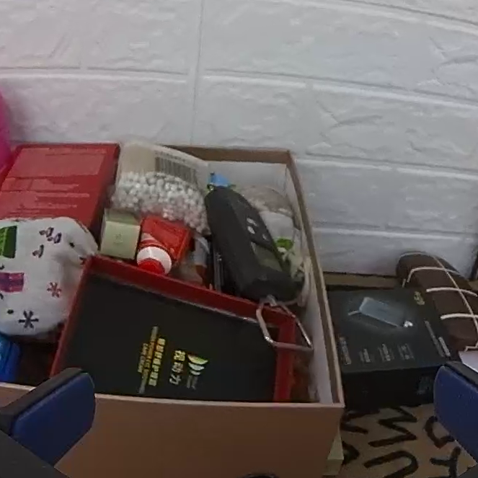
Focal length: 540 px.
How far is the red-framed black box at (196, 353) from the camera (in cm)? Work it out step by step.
Real size: about 14.0 cm
Edges: (69, 315), (290, 381)
Size in pixels = sqrt((290 - 69)^2 + (381 - 315)^2) = 231 px
Depth = focal length * real size / size in pixels = 540 * 14.0 / 231 = 32.7 cm
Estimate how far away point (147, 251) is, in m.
0.33
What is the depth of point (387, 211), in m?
0.55
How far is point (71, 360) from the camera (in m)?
0.29
